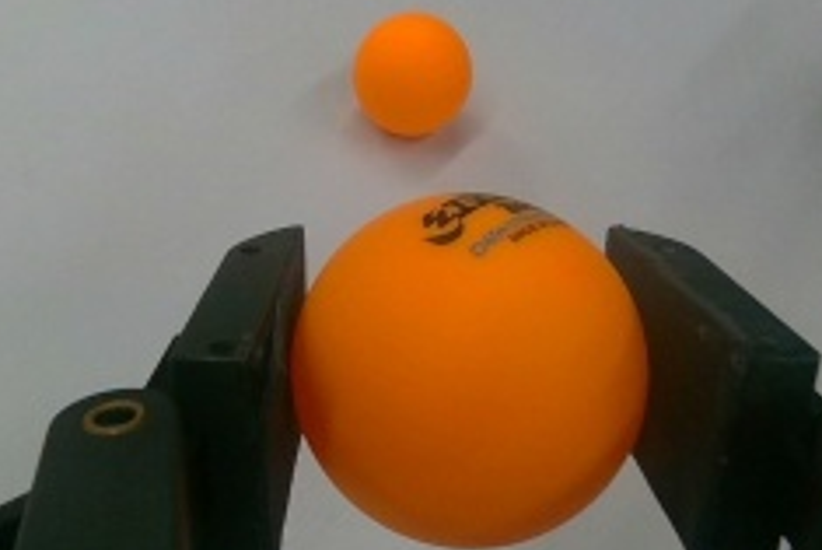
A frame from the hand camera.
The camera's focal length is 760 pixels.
Could a parallel gripper set to 0.9 inches close around the orange ball at 411,68? Yes or no?
Answer: no
If I'm looking through this camera, how far away is the orange ball at 411,68? I need it in inches. Round it.
Answer: approx. 10 inches
